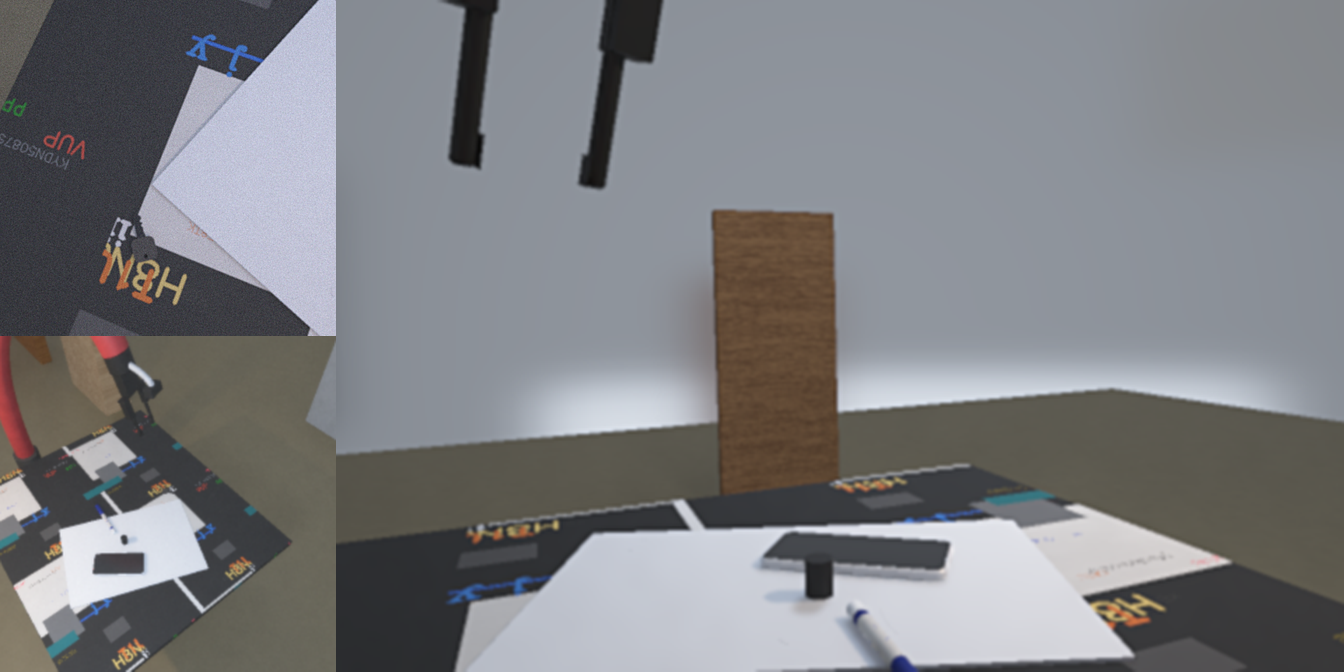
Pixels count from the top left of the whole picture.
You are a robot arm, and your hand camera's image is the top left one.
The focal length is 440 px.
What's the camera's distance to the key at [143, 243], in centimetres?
It's roughly 40 cm from the lens.
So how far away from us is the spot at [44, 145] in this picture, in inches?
The depth is 17 in.
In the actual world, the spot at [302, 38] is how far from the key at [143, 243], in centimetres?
About 25 cm apart.
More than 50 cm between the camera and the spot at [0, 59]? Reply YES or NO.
YES
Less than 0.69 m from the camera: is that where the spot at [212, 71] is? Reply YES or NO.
YES
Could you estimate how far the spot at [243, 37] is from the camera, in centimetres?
43 cm from the camera.
